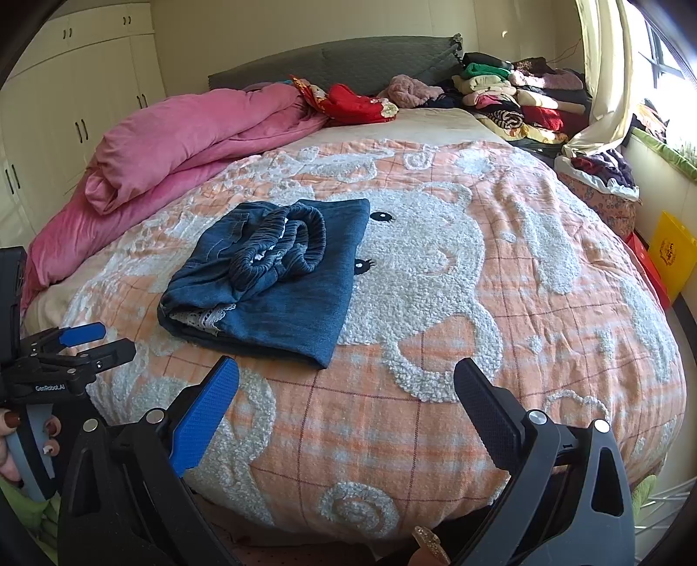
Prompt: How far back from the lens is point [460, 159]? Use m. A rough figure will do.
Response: about 0.50 meters

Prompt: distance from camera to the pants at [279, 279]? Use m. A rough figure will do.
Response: about 0.25 meters

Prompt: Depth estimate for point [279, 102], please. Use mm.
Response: about 872 millimeters

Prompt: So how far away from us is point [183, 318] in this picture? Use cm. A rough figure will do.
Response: about 22 centimeters

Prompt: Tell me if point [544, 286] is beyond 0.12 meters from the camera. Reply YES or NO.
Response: YES

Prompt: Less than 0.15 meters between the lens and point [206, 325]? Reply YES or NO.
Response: NO

